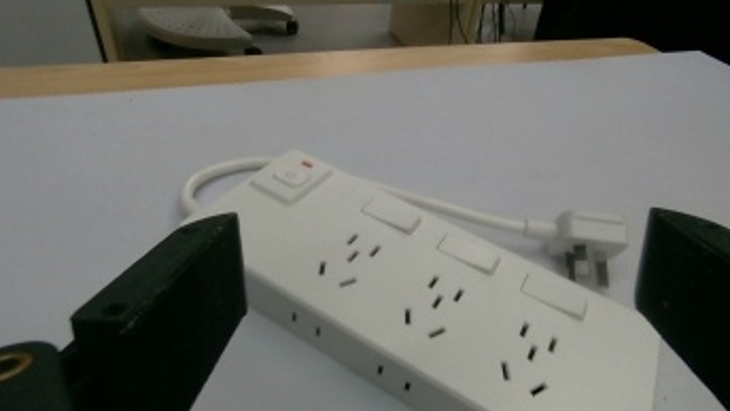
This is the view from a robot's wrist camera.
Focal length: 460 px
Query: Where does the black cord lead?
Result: The cord is white, and leads to a plug.
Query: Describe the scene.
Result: A white power strip with several sockets and switches lies on a pale tabletop, with its cord and plug behind it. Dark gripper fingers show at the left and right edges. Beyond the table's wooden edge, part of the floor and some furniture are visible.
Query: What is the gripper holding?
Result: Nothing; its fingers are open.
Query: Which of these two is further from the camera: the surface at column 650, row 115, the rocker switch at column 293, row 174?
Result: The surface at column 650, row 115
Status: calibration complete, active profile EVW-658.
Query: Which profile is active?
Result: The active profile is EVW-658.
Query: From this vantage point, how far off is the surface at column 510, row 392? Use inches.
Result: 6.7in
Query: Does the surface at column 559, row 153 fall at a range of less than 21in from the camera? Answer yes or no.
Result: Yes
